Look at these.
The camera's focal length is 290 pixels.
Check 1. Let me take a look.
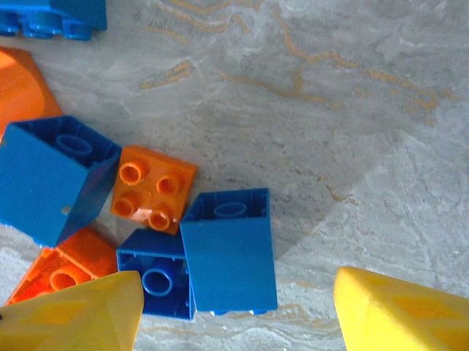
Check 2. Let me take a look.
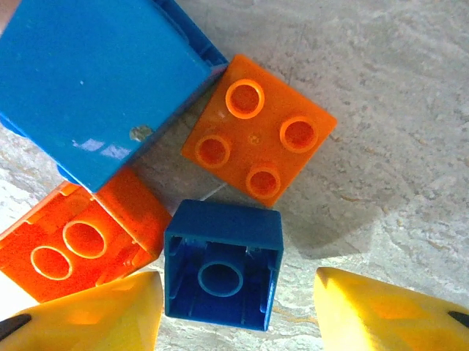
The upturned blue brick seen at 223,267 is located 1.0 centimetres from the end effector's fingertips.
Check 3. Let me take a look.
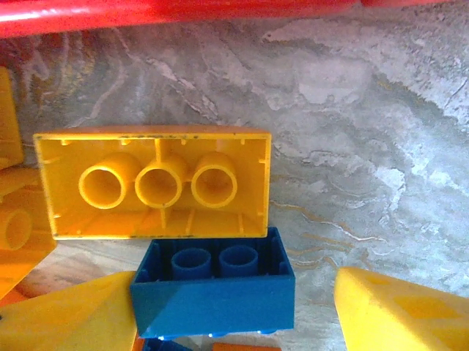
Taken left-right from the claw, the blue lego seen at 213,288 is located 0.7 centimetres to the left.
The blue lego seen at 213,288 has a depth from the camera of 8.1 centimetres.
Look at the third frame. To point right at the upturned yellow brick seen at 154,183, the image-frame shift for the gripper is up.
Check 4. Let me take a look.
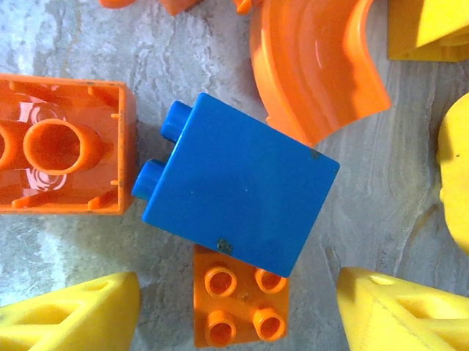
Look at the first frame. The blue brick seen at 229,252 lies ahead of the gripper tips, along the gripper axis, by 1.1 centimetres.
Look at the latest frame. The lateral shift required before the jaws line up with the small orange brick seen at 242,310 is 0.1 centimetres to the right.
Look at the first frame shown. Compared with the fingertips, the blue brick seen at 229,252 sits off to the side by 0.3 centimetres to the left.
